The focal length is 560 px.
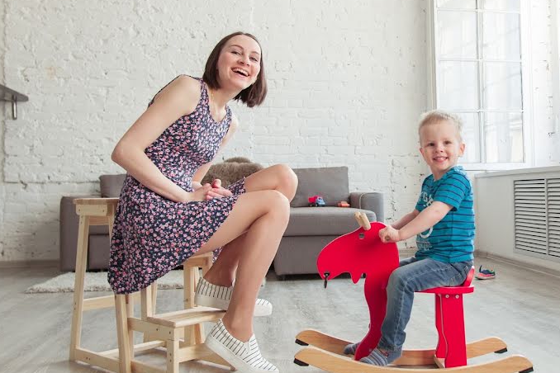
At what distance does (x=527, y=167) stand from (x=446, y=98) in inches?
33.1

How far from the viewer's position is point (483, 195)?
14.8ft

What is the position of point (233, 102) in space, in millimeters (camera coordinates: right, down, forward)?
(-385, -696, 4631)

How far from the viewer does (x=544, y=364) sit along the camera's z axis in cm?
170

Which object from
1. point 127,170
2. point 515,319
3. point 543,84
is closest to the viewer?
point 127,170

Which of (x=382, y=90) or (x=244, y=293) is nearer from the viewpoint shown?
(x=244, y=293)

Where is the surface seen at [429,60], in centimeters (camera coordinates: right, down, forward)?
(128, -108, 470)

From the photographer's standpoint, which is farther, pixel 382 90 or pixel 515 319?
pixel 382 90

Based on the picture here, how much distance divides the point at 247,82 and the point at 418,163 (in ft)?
11.2

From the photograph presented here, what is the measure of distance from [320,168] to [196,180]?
2.62 meters

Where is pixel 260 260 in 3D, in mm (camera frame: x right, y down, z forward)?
(-55, 211, 1591)

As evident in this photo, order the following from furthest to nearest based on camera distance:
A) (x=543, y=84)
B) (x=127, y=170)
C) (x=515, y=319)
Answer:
(x=543, y=84), (x=515, y=319), (x=127, y=170)

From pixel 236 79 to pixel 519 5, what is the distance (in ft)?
11.7

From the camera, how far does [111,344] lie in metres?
2.09

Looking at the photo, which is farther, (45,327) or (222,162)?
(222,162)

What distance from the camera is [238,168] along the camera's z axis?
4178 millimetres

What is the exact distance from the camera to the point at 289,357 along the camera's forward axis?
185 centimetres

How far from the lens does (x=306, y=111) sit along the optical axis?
4.79 metres

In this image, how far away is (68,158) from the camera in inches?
182

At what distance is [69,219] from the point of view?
13.5 ft

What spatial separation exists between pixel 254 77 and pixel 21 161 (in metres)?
3.49

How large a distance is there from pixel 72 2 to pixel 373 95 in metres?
2.64

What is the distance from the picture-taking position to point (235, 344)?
156cm
